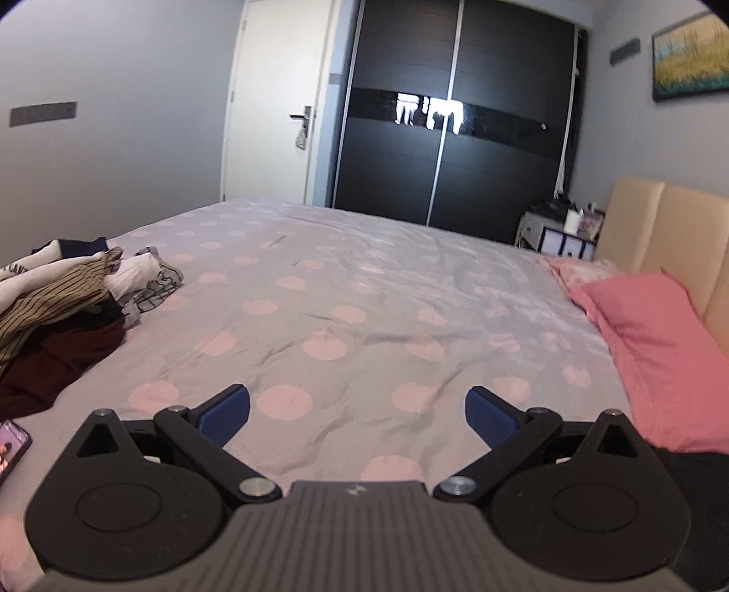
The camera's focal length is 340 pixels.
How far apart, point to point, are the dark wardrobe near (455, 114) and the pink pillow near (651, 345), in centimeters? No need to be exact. They're about 205 centimeters apart.
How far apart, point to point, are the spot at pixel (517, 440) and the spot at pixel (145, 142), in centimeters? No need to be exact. They're about 229 centimeters apart.
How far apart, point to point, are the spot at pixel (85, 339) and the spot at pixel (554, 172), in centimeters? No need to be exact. They're about 265 centimeters apart.
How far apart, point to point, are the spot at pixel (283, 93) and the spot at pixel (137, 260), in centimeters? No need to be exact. They're about 219 centimeters apart.
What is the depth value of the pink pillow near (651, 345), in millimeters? About 579 millimeters.
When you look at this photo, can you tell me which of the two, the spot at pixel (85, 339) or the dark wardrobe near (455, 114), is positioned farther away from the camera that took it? I'd go with the dark wardrobe near (455, 114).
